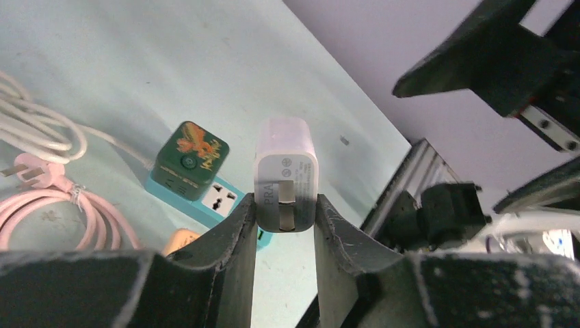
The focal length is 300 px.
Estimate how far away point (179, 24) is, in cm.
48.3
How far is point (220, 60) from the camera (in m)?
0.492
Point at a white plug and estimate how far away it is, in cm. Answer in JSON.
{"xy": [286, 162], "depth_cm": 12.0}
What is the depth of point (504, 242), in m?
0.692
